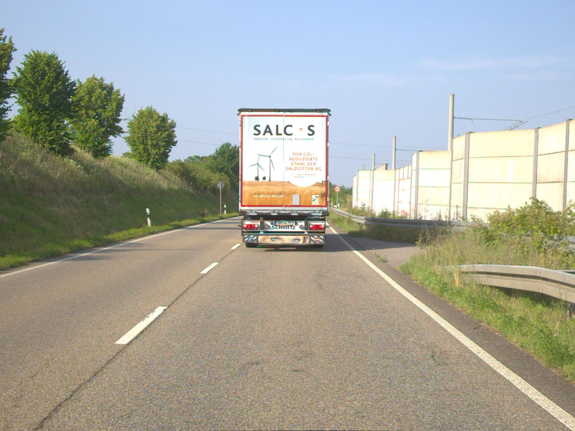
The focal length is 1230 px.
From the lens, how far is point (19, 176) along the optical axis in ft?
161

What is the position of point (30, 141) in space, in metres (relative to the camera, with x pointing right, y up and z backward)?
(-13.11, 3.75, -62.84)

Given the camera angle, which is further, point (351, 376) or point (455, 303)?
point (455, 303)

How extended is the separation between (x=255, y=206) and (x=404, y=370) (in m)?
23.3

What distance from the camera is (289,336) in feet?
44.6

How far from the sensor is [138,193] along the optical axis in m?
75.8

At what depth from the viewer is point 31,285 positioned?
20513mm

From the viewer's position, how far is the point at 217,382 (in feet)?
33.3

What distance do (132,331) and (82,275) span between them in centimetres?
948

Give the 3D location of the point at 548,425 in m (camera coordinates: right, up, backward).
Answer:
(1.77, -1.41, -8.31)

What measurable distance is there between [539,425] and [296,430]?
165cm

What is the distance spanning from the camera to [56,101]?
68.5 meters

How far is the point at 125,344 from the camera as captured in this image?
12.6 metres

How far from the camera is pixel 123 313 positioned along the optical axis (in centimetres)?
1591

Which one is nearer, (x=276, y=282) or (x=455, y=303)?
(x=455, y=303)

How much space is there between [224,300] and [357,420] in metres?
9.80

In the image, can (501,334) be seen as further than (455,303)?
No

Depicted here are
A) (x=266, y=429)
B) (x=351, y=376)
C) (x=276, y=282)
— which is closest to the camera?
(x=266, y=429)

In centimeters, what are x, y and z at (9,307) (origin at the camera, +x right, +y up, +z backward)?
(-373, -123, -1655)

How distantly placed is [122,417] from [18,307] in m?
8.34

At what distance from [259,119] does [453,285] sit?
52.2ft

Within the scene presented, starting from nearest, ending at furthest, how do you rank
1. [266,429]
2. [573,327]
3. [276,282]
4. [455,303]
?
1. [266,429]
2. [573,327]
3. [455,303]
4. [276,282]

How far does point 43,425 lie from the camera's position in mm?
8288
